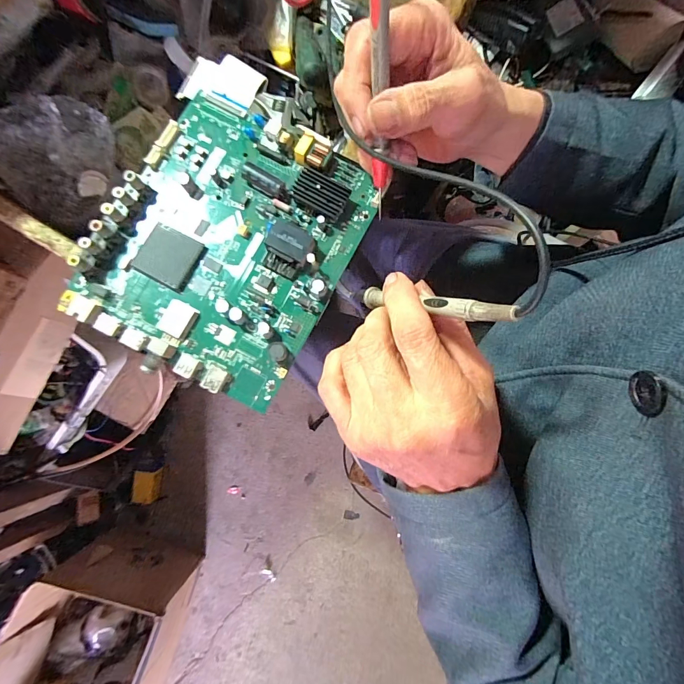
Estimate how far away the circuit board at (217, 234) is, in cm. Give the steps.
Endpoints: (297, 125), (144, 371)
Actual span ≈ 21.2 cm
Apparent span = √((297 − 144)² + (371 − 125)²) = 290 px
Focal length ≈ 360 px
Distance = focal length × actual span / apparent span = 360 × 21.2 / 290 = 26.3 cm
